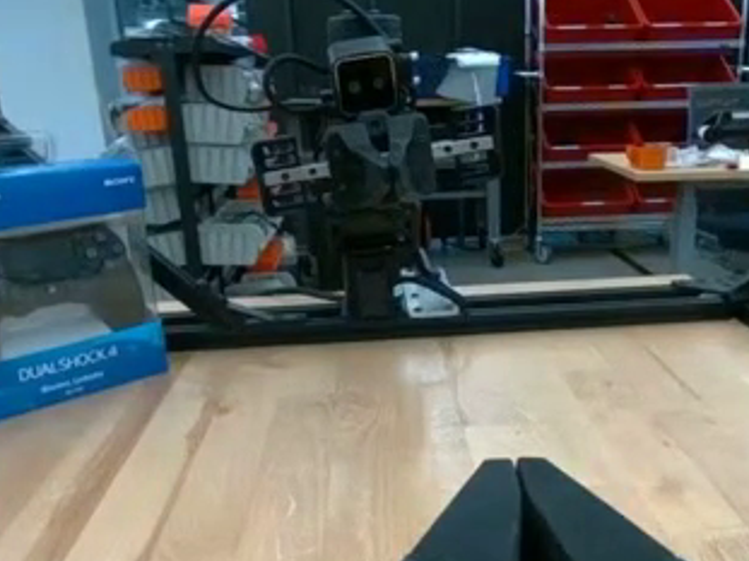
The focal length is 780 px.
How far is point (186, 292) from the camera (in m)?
0.721
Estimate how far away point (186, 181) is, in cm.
259.7
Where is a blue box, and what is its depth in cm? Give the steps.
Pixel: (22, 239)
Edges: (12, 169), (44, 405)
Apparent size = sqrt((44 - 12)**2 + (405 - 169)**2) = 238 px
True size ~ 18.2 cm
Distance from the camera = focal length * true size / apparent size = 780 * 18.2 / 238 = 59.6 cm
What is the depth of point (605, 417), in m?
0.562
